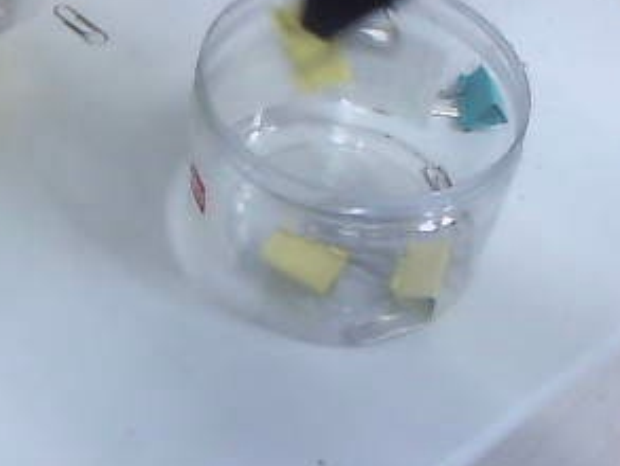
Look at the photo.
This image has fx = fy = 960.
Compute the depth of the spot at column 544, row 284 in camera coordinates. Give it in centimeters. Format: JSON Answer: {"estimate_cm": 32}
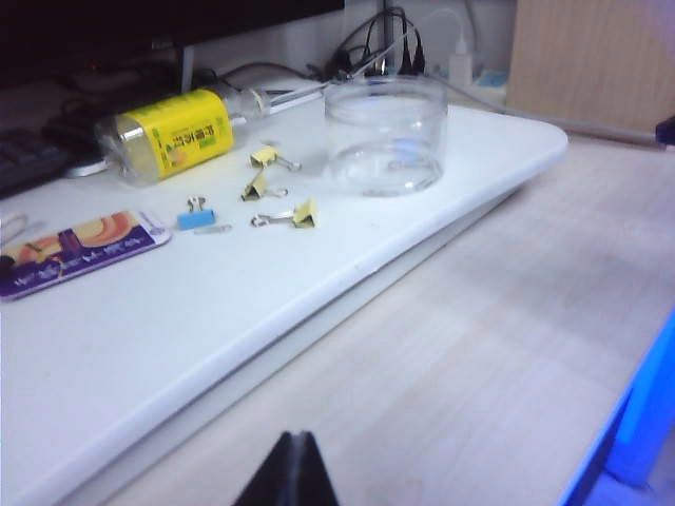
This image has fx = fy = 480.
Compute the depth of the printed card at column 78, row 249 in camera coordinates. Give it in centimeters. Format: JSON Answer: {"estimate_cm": 34}
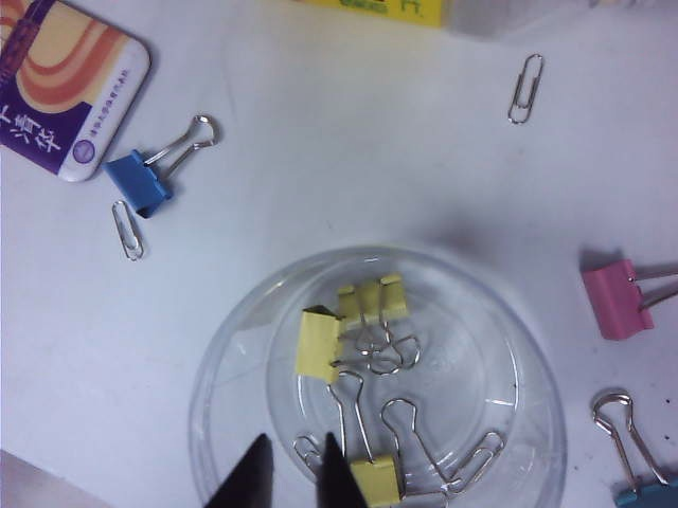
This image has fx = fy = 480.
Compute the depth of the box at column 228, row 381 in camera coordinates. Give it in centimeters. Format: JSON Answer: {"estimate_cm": 20}
